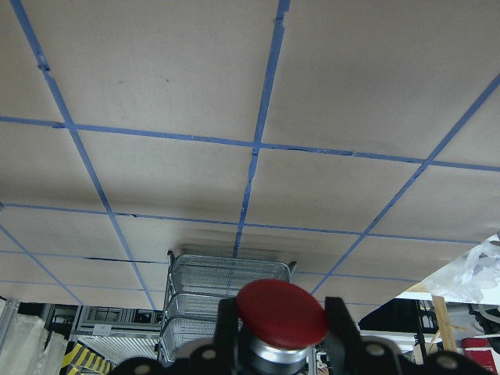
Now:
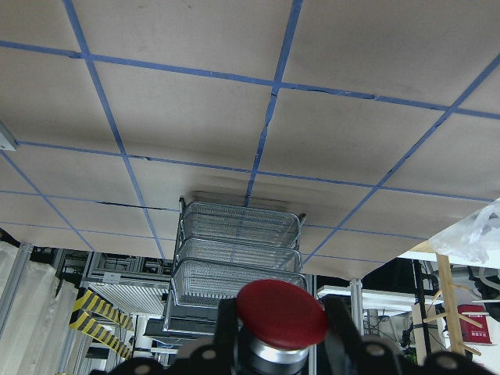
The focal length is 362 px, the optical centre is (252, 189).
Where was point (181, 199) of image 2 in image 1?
[170, 252]
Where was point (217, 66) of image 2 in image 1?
[198, 130]
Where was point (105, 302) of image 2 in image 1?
[95, 355]
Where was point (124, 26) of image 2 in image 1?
[106, 98]
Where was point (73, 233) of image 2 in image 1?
[61, 288]
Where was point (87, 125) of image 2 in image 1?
[73, 187]
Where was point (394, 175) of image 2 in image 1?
[379, 223]
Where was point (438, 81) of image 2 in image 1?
[412, 138]
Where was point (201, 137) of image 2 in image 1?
[187, 194]
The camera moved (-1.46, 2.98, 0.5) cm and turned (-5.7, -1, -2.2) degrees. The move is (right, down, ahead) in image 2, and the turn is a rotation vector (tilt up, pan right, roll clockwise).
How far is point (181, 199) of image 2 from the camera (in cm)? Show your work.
In image 1: (170, 252)
Lens distortion: small
With the camera's turn undone = (170, 252) rotated by (5.7, 1, 2.2) degrees = (176, 212)
Shift in y = 212 - 199 = 13 px
Pixels from centre = 212 - 189 = 23 px
Depth = (focal length · move down - pixels from centre · move ahead) / shift = (362 · 2.98 - 23 · 0.5) / 13 = (1078.76 - 11.5) / 13 = 1067.26 / 13 = 82.1 cm
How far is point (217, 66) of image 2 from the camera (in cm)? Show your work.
In image 1: (198, 130)
Lens distortion: small
With the camera's turn undone = (198, 130) rotated by (5.7, 1, 2.2) degrees = (206, 91)
Shift in y = 91 - 66 = 25 px
Pixels from centre = 91 - 189 = -98 px
Depth = (focal length · move down - pixels from centre · move ahead) / shift = (362 · 2.98 - (-98) · 0.5) / 25 = (1078.76 - (-49)) / 25 = 1127.76 / 25 = 45.1 cm
